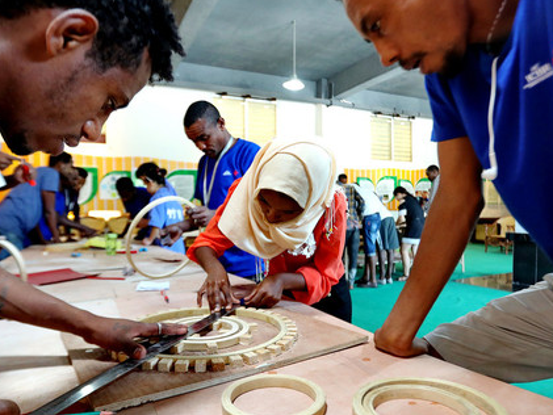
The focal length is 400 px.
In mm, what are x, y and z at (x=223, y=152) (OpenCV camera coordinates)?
(-455, -466, 3433)

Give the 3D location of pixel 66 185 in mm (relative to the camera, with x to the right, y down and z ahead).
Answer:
(-3341, -339, 6273)

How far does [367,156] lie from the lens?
12846 mm

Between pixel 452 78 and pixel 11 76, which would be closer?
pixel 11 76

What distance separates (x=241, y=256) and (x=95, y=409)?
205cm

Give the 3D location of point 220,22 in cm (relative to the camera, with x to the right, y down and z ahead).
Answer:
(-116, -376, 820)

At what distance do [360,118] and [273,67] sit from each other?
3.50 meters

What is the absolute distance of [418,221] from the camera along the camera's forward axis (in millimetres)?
8402

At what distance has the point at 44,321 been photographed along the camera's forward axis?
49.8 inches

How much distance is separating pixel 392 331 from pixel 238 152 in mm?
2392

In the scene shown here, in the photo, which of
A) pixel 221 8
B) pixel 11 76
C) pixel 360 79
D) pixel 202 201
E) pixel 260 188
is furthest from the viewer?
pixel 360 79

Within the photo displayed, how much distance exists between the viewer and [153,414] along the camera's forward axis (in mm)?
917

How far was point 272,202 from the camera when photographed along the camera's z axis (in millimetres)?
2070

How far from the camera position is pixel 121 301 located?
2.06 meters

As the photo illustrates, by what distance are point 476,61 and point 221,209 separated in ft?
5.78

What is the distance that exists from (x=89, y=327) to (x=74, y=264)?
8.40 feet

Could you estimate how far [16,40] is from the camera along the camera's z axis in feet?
2.54

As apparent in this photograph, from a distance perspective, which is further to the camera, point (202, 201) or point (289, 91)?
point (289, 91)

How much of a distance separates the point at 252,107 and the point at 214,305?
31.7 feet

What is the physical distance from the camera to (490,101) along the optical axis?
3.53 ft

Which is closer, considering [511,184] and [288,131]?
[511,184]

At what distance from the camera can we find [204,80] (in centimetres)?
1054

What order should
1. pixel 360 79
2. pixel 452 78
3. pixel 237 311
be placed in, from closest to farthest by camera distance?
pixel 452 78
pixel 237 311
pixel 360 79
